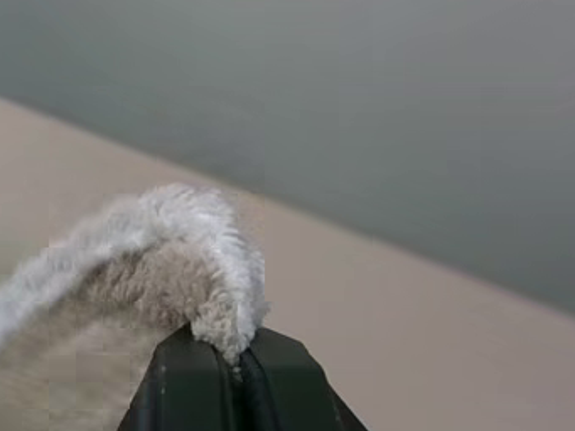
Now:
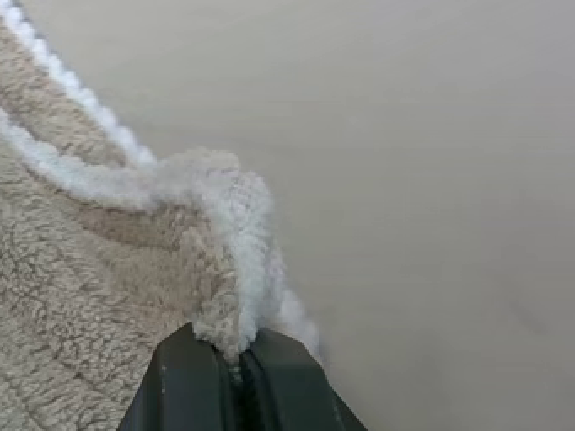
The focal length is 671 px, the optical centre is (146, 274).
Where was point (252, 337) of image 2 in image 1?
on the gripper
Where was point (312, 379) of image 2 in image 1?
on the gripper
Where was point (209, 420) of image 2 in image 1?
on the gripper
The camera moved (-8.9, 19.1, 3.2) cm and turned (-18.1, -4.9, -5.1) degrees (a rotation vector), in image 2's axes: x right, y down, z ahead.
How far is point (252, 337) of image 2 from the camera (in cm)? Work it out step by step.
In image 1: it moves with the camera, so can't triangulate
Depth: about 8.3 cm
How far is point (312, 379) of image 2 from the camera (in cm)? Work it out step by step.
In image 1: it moves with the camera, so can't triangulate
Depth: about 7.5 cm
